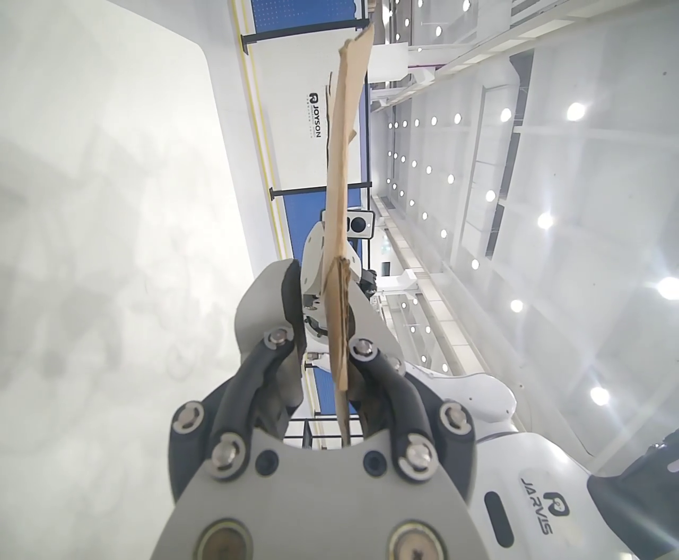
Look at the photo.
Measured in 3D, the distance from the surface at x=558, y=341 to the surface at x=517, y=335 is 0.7 m.
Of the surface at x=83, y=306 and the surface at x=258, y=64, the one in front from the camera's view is the surface at x=83, y=306.
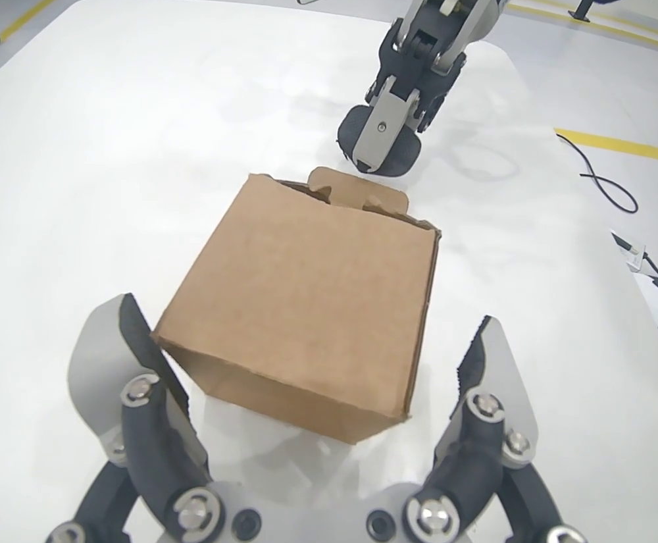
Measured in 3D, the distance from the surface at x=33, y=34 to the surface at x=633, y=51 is 3.8 m.
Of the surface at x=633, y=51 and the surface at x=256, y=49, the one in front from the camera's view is the surface at x=256, y=49.
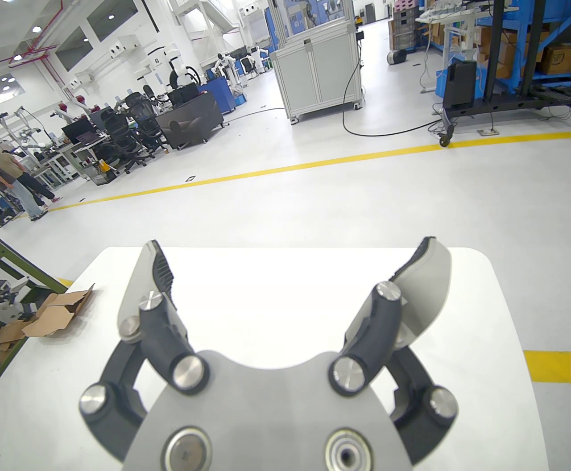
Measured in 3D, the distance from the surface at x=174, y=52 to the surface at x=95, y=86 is 5.5 m.
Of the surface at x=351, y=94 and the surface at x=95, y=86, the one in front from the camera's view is the surface at x=351, y=94.
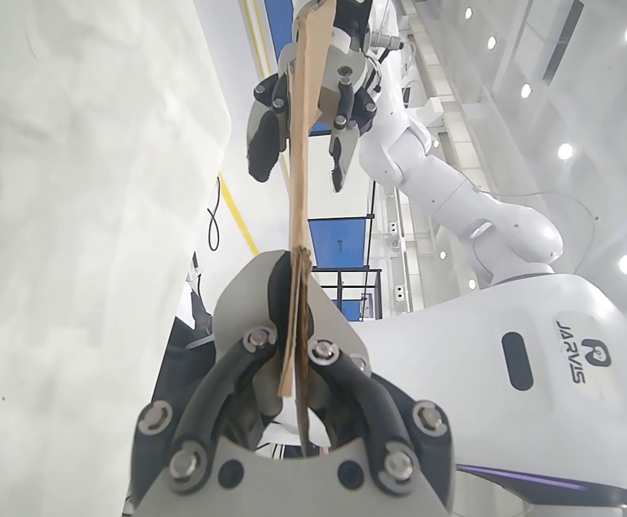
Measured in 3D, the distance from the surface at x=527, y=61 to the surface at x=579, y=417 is 5.8 m.
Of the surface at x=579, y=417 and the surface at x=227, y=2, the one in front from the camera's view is the surface at x=579, y=417.
